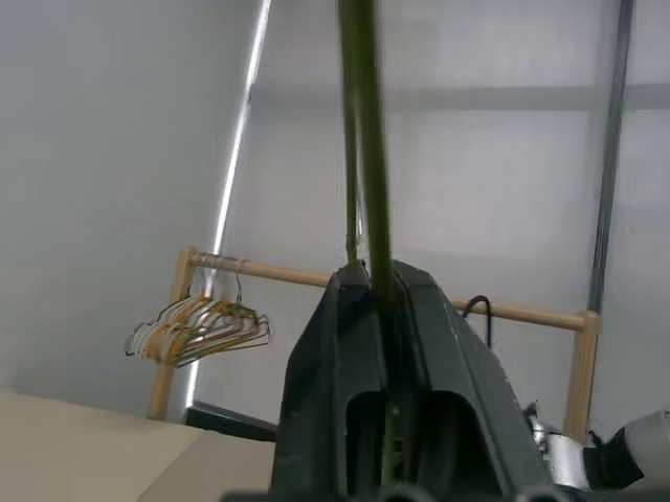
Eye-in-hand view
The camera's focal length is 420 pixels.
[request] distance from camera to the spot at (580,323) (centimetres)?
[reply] 68 cm.
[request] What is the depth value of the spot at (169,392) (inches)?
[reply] 32 in.
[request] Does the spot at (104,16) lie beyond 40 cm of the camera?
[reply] Yep.
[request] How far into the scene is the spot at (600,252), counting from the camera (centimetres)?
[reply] 113 cm.
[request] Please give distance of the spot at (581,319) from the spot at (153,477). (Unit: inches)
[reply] 28 in.
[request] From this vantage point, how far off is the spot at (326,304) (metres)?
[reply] 0.08 m.
